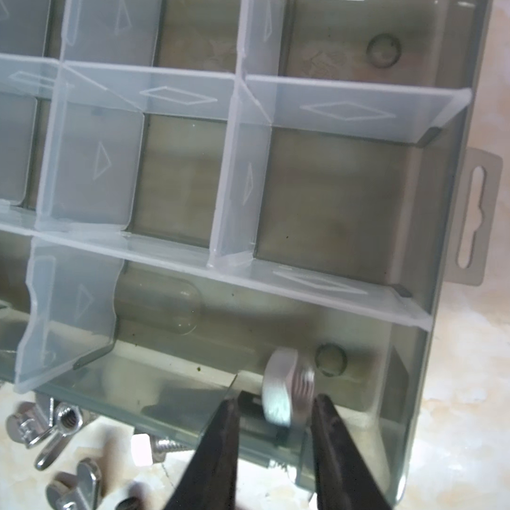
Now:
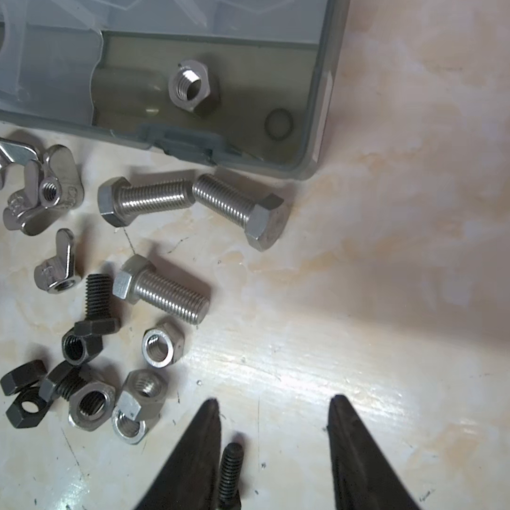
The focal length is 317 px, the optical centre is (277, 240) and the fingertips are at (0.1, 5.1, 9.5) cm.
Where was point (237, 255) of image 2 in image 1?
[288, 490]
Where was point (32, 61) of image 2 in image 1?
[57, 321]
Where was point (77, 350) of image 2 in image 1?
out of view
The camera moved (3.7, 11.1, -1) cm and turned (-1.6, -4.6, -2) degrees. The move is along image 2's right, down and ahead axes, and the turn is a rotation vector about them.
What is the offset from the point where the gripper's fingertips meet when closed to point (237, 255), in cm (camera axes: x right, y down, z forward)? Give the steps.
Same point in image 1: (288, 490)
Lens distortion: small
Without the rotation = (288, 490) rotated by (1.6, 4.6, 2) degrees = (305, 478)
Shift in y = 478 − 255 = 223 px
Pixels from centre = 478 − 240 = 238 px
Depth = (focal length × move down − pixels from centre × move ahead) ÷ shift = (317 × 11.1 − 238 × (-1)) ÷ 223 = (3518.7 − (-238)) ÷ 223 = 3756.7 ÷ 223 = 16.8 cm
Right of the camera = (x − centre x) × depth ÷ focal length = (237 − 277) × 16.8 ÷ 317 = -2.1 cm
Down from the camera = (y − centre y) × depth ÷ focal length = (255 − 240) × 16.8 ÷ 317 = 0.8 cm
From the fingertips = (right, down, depth) − fingertips = (-2.1, 0.8, 16.8) − (0.1, 5.1, 9.5) = (-2.2, -4.3, 7.3) cm
Between the fingers? no
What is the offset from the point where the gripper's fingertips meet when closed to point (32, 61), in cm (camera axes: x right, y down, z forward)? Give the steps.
Same point in image 1: (57, 321)
Lens distortion: small
Without the rotation = (57, 321) rotated by (1.6, 4.6, 2) degrees = (92, 301)
Shift in y = 301 − 61 = 240 px
Pixels from centre = 301 − 240 = 61 px
Depth = (focal length × move down − pixels from centre × move ahead) ÷ shift = (317 × 11.1 − 61 × (-1)) ÷ 240 = (3518.7 − (-61)) ÷ 240 = 3579.7 ÷ 240 = 14.9 cm
Right of the camera ≈ -11.5 cm
Down from the camera ≈ -7.9 cm
From the fingertips = (right, down, depth) − fingertips = (-11.5, -7.9, 14.9) − (0.1, 5.1, 9.5) = (-11.6, -13.0, 5.4) cm
Between the fingers? no
